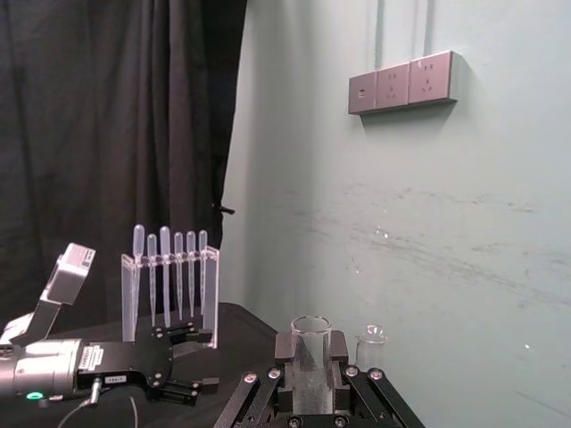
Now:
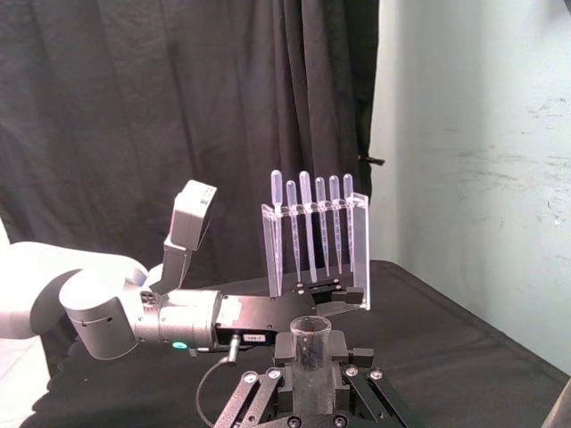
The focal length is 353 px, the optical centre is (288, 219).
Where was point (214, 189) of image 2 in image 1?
[93, 252]
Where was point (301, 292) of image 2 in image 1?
[159, 335]
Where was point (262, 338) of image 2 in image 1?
[123, 379]
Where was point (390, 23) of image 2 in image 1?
[246, 94]
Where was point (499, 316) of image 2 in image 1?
hidden
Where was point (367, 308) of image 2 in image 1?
[214, 346]
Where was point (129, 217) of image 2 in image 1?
out of view
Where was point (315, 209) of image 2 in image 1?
[173, 261]
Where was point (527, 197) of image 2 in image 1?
[340, 252]
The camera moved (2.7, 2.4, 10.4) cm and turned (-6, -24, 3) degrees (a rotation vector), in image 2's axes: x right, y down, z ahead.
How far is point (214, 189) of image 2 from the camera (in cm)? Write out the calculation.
Match in image 1: (93, 252)
Lens distortion: small
Corrected for the turn = (93, 252) rotated by (6, 24, -3) degrees = (259, 218)
Disparity in x = 259 - 214 = 45 px
Pixels from centre = 259 - 288 = -29 px
Depth = (focal length * move right - pixels from centre * move ahead) / disparity = (353 * 2.7 - (-29) * 10.4) / 45 = (953.1 - (-301.6)) / 45 = 1254.7 / 45 = 27.9 cm
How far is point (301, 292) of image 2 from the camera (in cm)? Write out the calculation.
Match in image 1: (159, 335)
Lens distortion: small
Corrected for the turn = (159, 335) rotated by (6, 24, -3) degrees = (318, 292)
Disparity in x = 318 - 301 = 17 px
Pixels from centre = 318 - 288 = 30 px
Depth = (focal length * move right - pixels from centre * move ahead) / disparity = (353 * 2.7 - 30 * 10.4) / 17 = (953.1 - 312) / 17 = 641.1 / 17 = 37.7 cm
